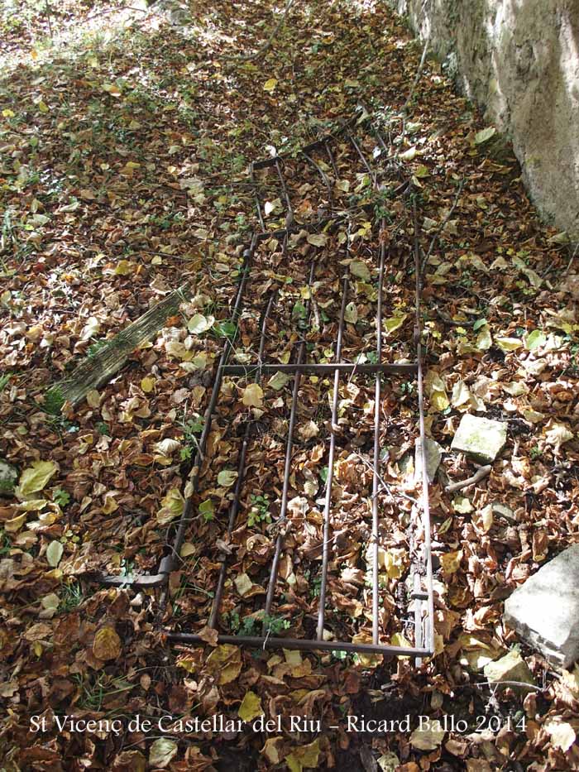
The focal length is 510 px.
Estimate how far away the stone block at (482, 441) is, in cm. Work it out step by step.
Endpoints: (457, 427), (504, 445)
Actual size ≈ 22.1 cm
Size in the image = √((504 − 457)² + (445 − 427)²) = 50 px
Depth = focal length × actual size ÷ size in the image = 510 × 22.1 ÷ 50 = 225.4 cm
